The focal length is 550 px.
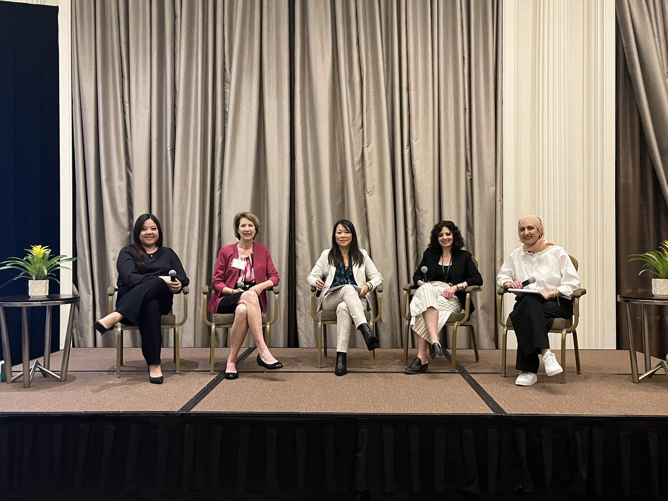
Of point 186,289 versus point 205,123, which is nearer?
point 186,289

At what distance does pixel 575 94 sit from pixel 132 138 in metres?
3.97

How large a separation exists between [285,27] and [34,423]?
372 centimetres

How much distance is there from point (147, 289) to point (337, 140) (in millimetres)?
2243

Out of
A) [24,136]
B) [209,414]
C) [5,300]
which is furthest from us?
[24,136]

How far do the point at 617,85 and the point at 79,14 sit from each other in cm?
483

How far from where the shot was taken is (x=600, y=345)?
488 centimetres

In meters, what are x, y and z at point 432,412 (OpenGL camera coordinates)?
(0.50, -0.82, -2.79)

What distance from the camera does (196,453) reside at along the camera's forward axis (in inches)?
100

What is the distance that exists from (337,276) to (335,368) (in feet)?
2.38

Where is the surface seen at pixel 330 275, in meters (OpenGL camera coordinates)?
(-0.02, -0.19, -4.20)

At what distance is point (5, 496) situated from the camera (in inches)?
91.7

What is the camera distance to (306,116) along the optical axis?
4949 mm

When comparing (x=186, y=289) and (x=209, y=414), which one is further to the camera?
(x=186, y=289)

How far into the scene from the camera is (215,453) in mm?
2531

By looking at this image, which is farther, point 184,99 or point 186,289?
point 184,99

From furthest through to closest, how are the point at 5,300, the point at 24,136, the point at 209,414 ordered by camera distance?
the point at 24,136 > the point at 5,300 > the point at 209,414

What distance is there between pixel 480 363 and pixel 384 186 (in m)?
1.72

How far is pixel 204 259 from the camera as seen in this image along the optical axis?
4.87m

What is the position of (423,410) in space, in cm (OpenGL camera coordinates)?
(47, -83, -284)

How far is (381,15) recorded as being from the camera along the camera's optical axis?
4891 mm

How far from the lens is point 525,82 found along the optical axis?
491 centimetres

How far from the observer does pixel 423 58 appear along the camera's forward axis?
4.88 meters
